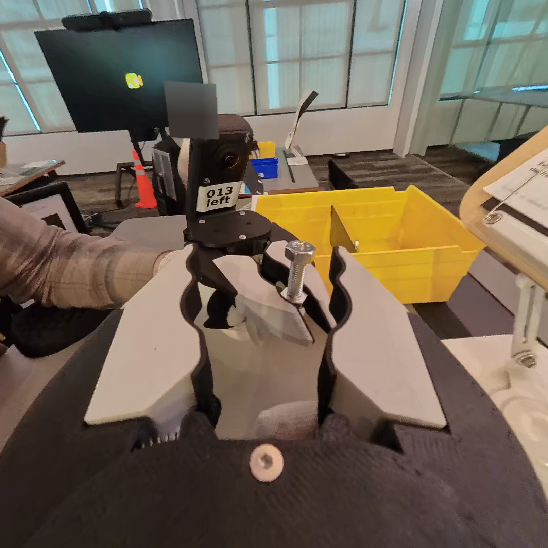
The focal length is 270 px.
### At what distance from the camera does the yellow bin seen at (398, 255) appear?
roughly 33.9 centimeters

### Between the surface at (167, 415) and the yellow bin seen at (398, 255), what's the distance?
roughly 33.1 centimeters

### distance from camera to the surface at (342, 55)?
roughly 430.3 centimeters

### In terms of distance to the camera, which is greater: the surface at (424, 65) or the surface at (167, 415)?
the surface at (424, 65)

### What distance is there between the surface at (424, 65) and the surface at (467, 530)?
roughly 553.8 centimeters

### How far away from the viewer does the surface at (478, 67) sit?
roughly 439.6 centimeters

